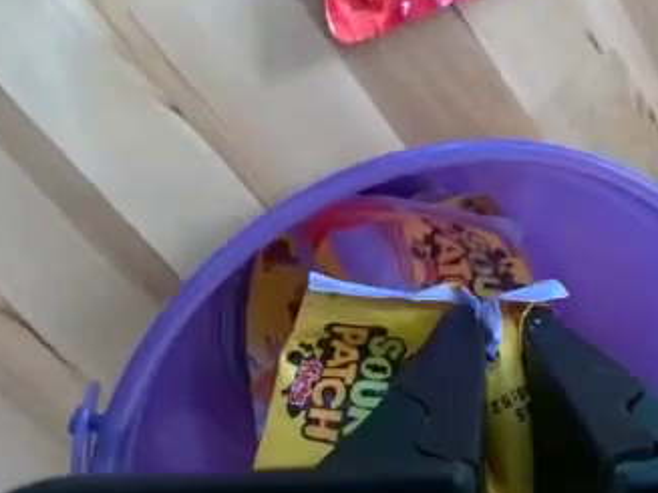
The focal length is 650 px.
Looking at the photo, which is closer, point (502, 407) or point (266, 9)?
point (502, 407)

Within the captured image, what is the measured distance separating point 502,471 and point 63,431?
0.625 feet

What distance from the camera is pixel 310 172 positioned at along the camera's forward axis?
22.8cm

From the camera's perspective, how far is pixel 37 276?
8.90 inches

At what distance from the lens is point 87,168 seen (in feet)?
0.723

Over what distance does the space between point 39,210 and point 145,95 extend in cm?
4.8

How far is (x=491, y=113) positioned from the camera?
23.0cm

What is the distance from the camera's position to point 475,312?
0.099 m

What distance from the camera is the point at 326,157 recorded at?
8.95 inches

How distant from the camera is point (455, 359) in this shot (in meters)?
0.082

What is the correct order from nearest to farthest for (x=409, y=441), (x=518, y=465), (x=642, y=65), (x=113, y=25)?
(x=409, y=441) < (x=518, y=465) < (x=113, y=25) < (x=642, y=65)

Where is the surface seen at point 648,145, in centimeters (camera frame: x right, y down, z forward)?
(12.6, -4.0, 24.0)

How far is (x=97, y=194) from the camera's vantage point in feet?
0.730

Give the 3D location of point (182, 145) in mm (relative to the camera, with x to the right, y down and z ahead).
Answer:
(-46, -33, 222)

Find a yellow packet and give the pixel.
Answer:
(329, 389)

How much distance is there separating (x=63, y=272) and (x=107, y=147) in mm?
43

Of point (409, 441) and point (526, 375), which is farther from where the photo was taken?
point (526, 375)

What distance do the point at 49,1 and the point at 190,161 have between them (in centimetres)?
6.1
